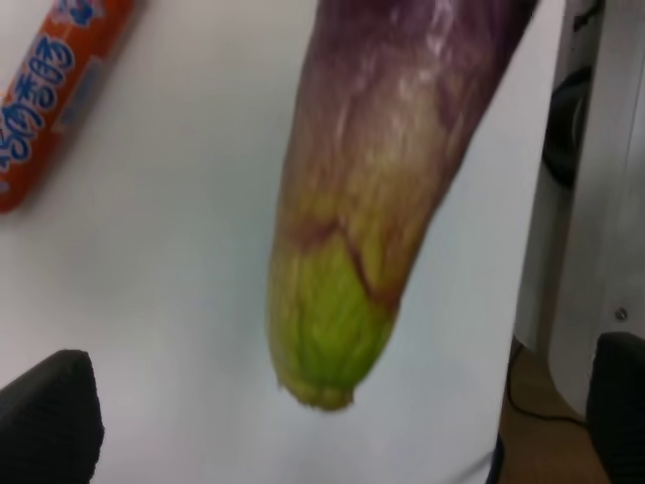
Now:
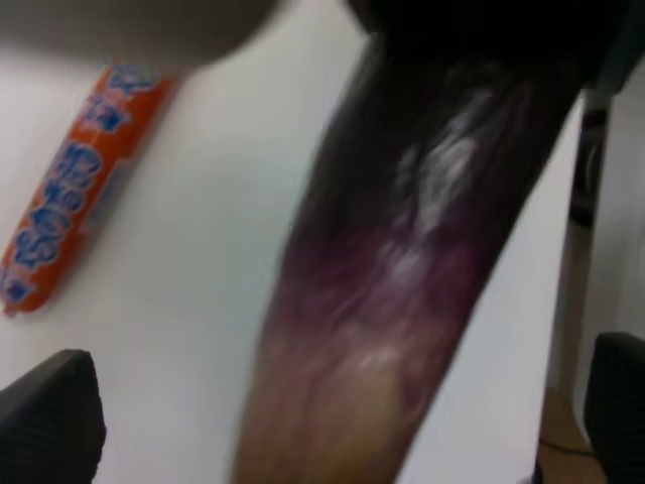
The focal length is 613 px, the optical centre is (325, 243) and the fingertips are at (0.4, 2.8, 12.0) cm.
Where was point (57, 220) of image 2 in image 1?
[29, 117]
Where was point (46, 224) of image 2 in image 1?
[18, 121]
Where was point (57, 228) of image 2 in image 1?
[29, 126]
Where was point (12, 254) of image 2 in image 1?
out of view
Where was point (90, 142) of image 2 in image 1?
[62, 37]
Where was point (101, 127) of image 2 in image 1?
[73, 20]
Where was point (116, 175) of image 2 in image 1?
[90, 75]
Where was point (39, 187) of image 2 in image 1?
[11, 83]
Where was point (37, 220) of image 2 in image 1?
[8, 116]
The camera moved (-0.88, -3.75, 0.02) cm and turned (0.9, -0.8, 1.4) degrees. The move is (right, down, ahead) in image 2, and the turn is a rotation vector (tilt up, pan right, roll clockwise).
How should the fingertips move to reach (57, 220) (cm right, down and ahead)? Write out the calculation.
Match in image 1: (29, 117)
Lens distortion: small
Corrected for the turn = (29, 117) rotated by (-0.9, 0.8, -1.4) degrees = (38, 135)
Shift in y = 135 - 220 = -85 px
Pixels from centre = 135 - 243 = -108 px
Depth = (focal length * move down - pixels from centre * move ahead) / shift = (613 * (-3.75) - (-108) * 0.02) / (-85) = (-2298.75 - (-2.16)) / (-85) = -2296.59 / (-85) = 27.0 cm
Right of the camera = (x - centre x) * depth / focal length = (57 - 325) * 27.0 / 613 = -11.8 cm
Down from the camera = (y - centre y) * depth / focal length = (220 - 243) * 27.0 / 613 = -1.0 cm
From the fingertips = (right, down, depth) - fingertips = (-11.8, -1.0, 27.0) - (0.4, 2.8, 12.0) = (-12.2, -3.8, 15.0) cm
Would the fingertips close on that exact spot? no
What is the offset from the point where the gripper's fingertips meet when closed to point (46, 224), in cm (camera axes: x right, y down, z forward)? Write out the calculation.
Match in image 1: (18, 121)
Lens distortion: small
Corrected for the turn = (18, 121) rotated by (-0.9, 0.8, -1.4) degrees = (27, 139)
Shift in y = 139 - 224 = -85 px
Pixels from centre = 139 - 243 = -104 px
Depth = (focal length * move down - pixels from centre * move ahead) / shift = (613 * (-3.75) - (-104) * 0.02) / (-85) = (-2298.75 - (-2.08)) / (-85) = -2296.67 / (-85) = 27.0 cm
Right of the camera = (x - centre x) * depth / focal length = (46 - 325) * 27.0 / 613 = -12.3 cm
Down from the camera = (y - centre y) * depth / focal length = (224 - 243) * 27.0 / 613 = -0.8 cm
From the fingertips = (right, down, depth) - fingertips = (-12.3, -0.8, 27.0) - (0.4, 2.8, 12.0) = (-12.7, -3.6, 15.0) cm
Would the fingertips close on that exact spot? no
